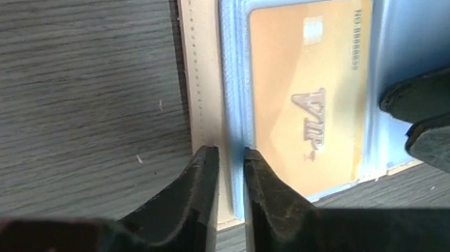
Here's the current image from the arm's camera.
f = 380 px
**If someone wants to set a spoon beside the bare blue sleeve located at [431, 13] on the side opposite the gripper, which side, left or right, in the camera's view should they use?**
right

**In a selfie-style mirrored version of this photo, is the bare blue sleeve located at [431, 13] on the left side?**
yes

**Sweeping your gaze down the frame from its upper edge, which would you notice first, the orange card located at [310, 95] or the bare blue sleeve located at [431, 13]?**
the bare blue sleeve

